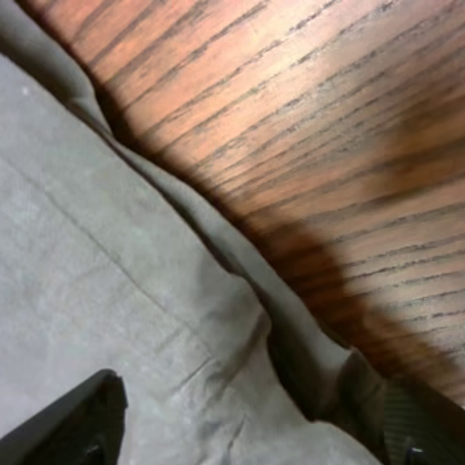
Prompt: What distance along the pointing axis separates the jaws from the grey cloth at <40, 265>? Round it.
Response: Roughly 0.07 meters

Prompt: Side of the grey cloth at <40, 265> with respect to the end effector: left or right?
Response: Left

